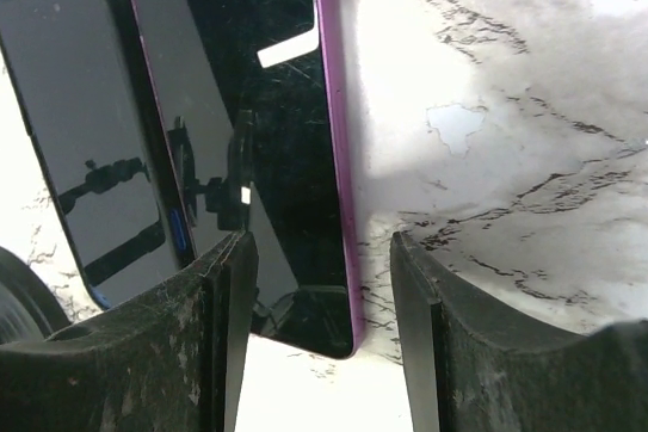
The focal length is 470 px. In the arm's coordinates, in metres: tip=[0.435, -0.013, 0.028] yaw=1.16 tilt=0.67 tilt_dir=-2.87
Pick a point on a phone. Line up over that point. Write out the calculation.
Phone: pixel (236, 11)
Spot straight below the gripper: (329, 237)
Error right in the image: about -0.027 m
Error up in the image: about 0.070 m
Image right, in the arm's axes = (cos(yaw), sin(yaw)) = (cos(1.16), sin(1.16)) = (0.399, 0.917)
Image up, in the arm's axes = (-sin(yaw), cos(yaw)) = (-0.917, 0.399)
Move = error right * image right + error up * image up = -0.027 * (0.399, 0.917) + 0.070 * (-0.917, 0.399) = (-0.075, 0.003) m
Goal = tip + move = (0.435, -0.013) + (-0.075, 0.003) = (0.360, -0.010) m
Length of the move = sqrt((-0.075)^2 + 0.003^2) = 0.075 m
Lined up before the move (within 0.02 m)? 0.075 >= 0.02, so no
